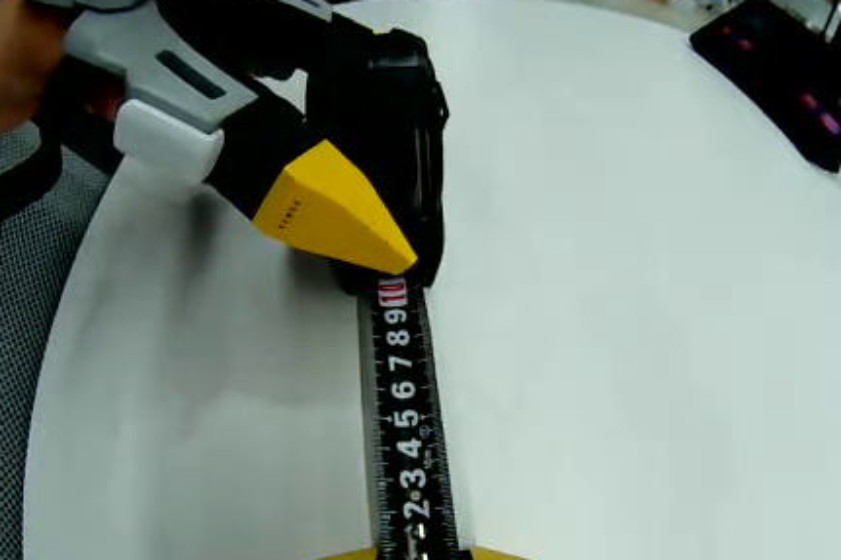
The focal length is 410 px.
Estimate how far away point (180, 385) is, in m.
0.156
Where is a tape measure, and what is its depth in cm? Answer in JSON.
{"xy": [416, 539], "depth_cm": 10.7}
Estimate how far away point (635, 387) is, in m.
0.150
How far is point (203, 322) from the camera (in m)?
0.169
